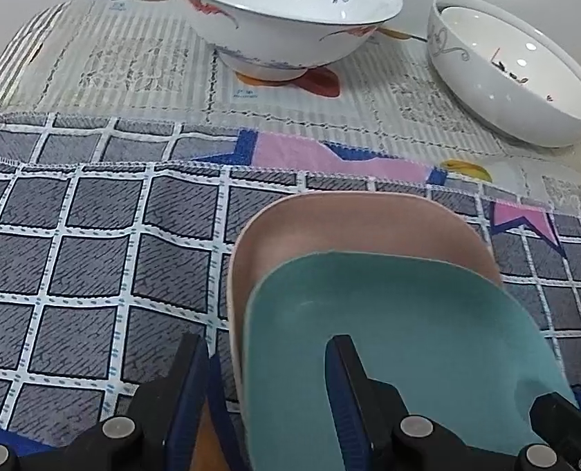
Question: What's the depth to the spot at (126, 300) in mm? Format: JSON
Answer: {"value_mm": 174}

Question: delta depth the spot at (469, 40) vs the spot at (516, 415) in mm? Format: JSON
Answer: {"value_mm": 237}

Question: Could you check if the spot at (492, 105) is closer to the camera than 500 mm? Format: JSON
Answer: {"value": true}

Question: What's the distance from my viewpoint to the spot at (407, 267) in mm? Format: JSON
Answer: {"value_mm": 195}

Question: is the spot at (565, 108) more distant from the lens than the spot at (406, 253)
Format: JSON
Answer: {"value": true}

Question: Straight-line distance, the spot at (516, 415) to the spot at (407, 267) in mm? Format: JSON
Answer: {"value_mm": 86}

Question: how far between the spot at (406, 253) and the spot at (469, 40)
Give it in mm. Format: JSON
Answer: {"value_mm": 304}

